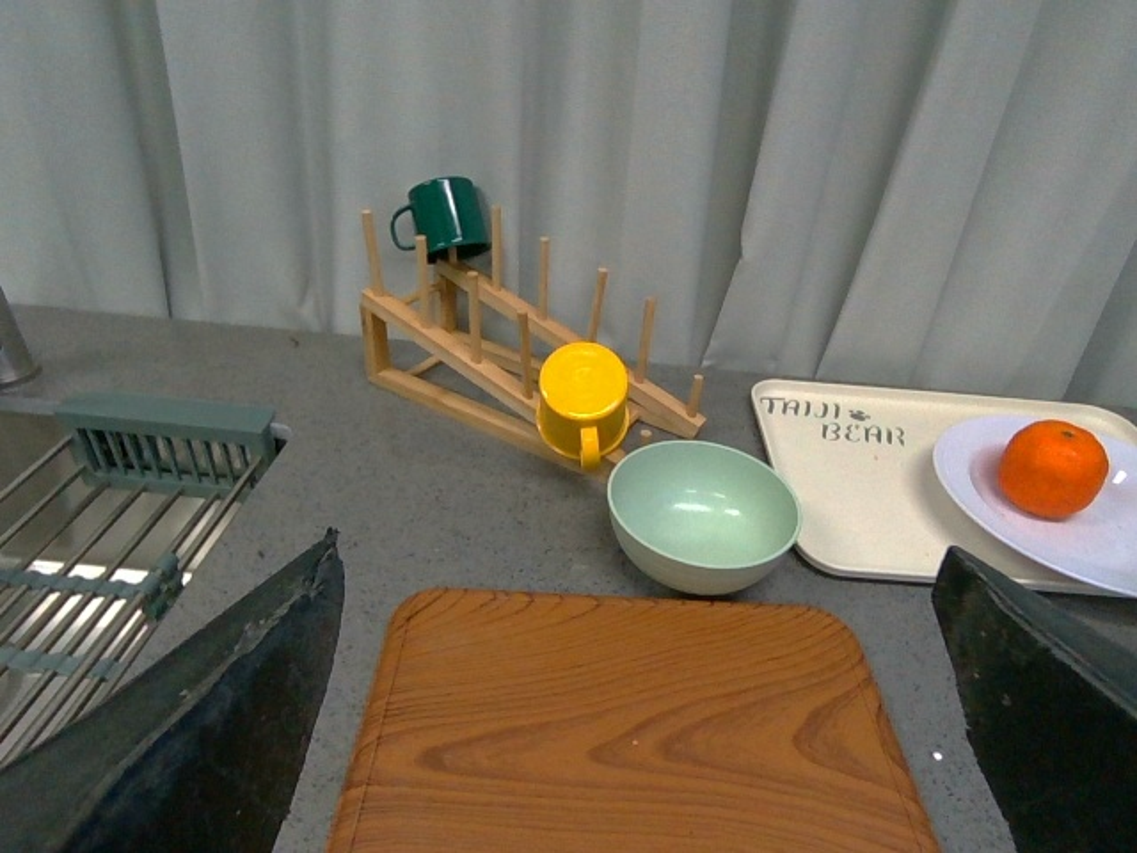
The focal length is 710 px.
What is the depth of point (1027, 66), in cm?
59.8
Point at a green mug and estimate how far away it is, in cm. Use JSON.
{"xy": [445, 217], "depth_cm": 67.4}
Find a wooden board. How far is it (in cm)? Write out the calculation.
Location: (622, 729)
Edges: (363, 720), (889, 720)
Apparent span = 889 - 363 = 526 px
Real span ~ 30.2 cm
Distance = focal length * real span / apparent span = 710 * 30.2 / 526 = 40.8 cm
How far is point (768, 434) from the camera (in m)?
0.67
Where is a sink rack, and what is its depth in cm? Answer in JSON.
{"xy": [107, 532], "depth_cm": 60.7}
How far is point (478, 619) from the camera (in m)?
0.46
